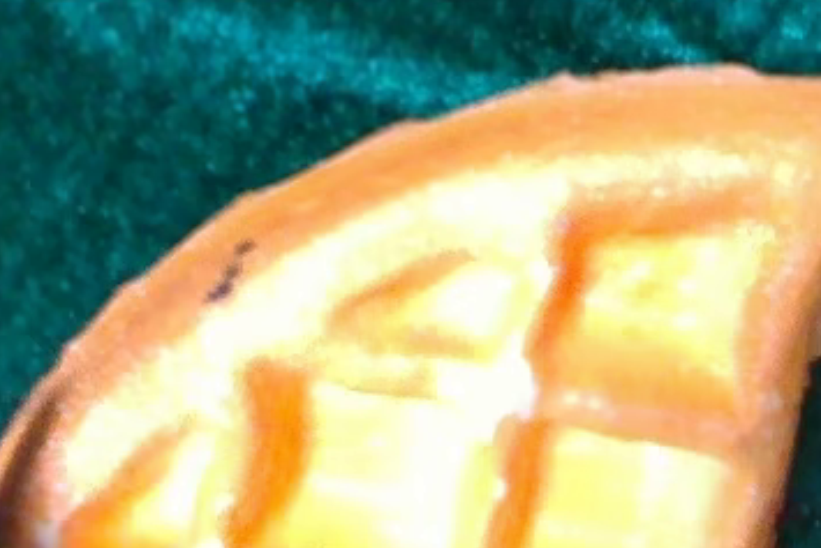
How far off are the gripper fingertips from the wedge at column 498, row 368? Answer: 0.3 in.
